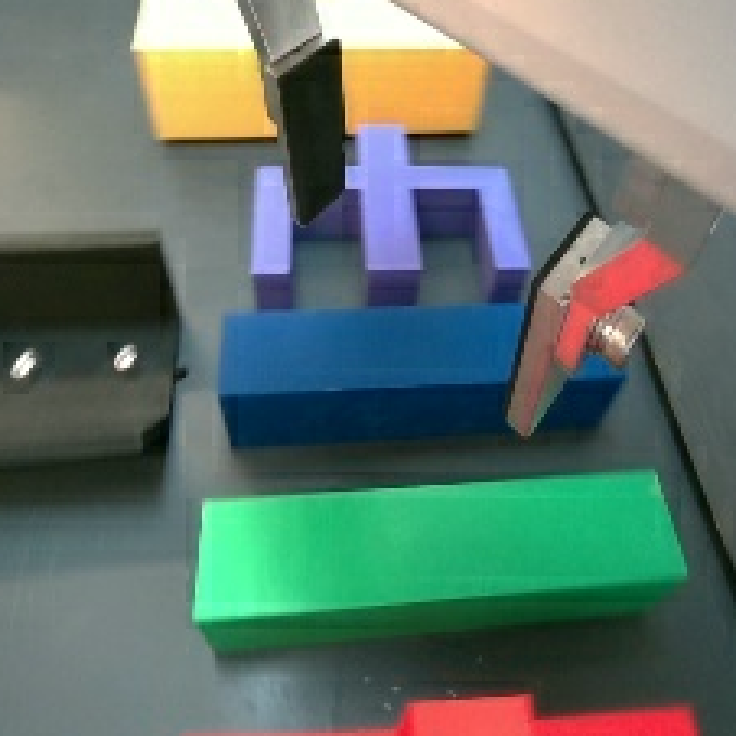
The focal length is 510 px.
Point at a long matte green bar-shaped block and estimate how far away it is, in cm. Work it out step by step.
Pixel: (275, 571)
Edges: (197, 577), (674, 543)
Span in the image = √((674 − 197)² + (577 − 543)²) = 478 px
Actual span ≈ 19.7 cm
Depth = focal length × actual span / span in the image = 510 × 19.7 / 478 = 21.0 cm
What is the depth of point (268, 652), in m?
0.220
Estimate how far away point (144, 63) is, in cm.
31.9
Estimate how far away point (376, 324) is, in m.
0.254
